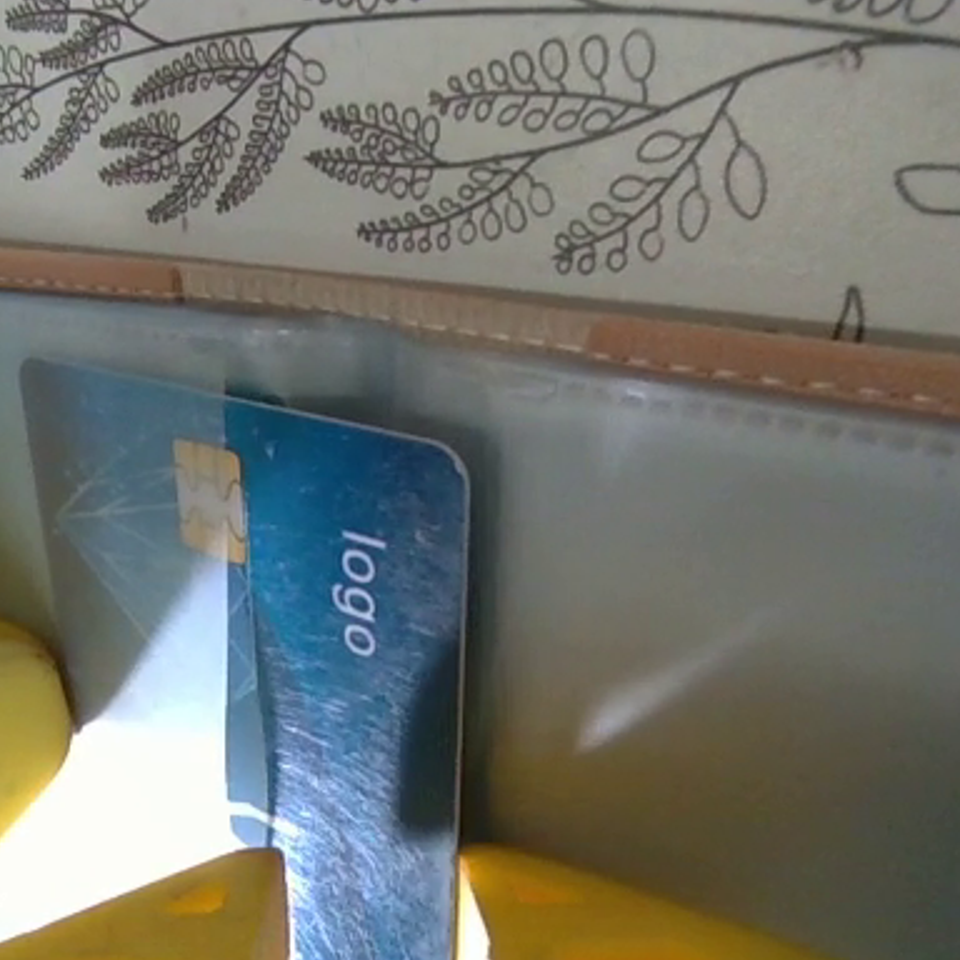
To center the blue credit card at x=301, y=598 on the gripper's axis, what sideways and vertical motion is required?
left: 0.007 meters, up: 0.023 meters

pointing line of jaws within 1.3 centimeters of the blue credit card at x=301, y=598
nope

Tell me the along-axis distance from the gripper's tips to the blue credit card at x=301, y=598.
0.016 meters

